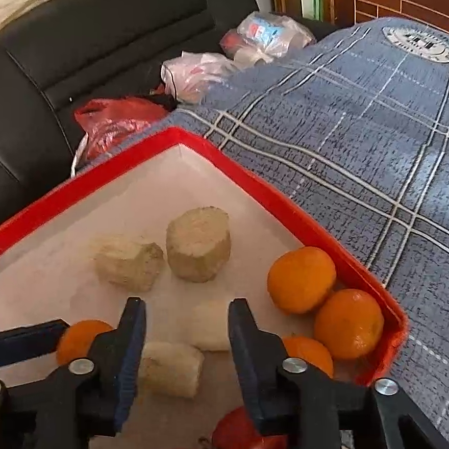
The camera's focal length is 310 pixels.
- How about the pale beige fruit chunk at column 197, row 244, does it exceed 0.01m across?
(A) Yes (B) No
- (A) Yes
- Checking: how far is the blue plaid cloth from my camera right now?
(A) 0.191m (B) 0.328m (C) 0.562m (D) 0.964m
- (A) 0.191m
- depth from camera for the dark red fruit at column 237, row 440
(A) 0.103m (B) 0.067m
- (A) 0.103m
